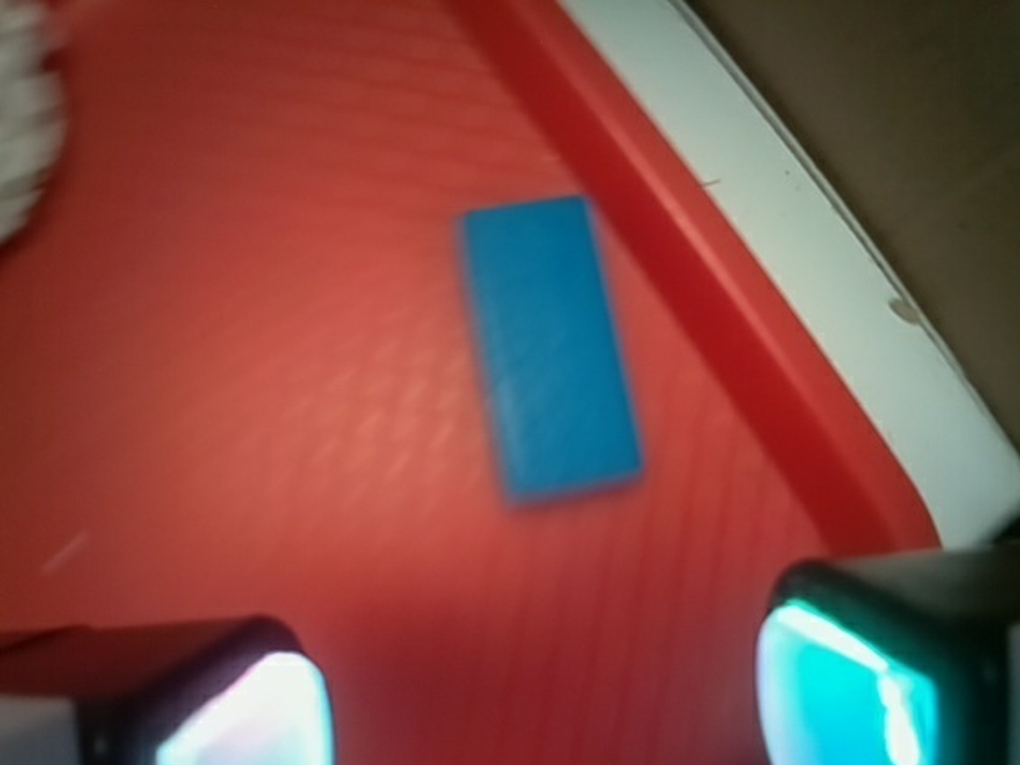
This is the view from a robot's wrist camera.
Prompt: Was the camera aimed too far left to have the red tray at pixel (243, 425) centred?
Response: no

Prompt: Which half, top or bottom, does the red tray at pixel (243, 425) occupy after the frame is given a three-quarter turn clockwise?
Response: bottom

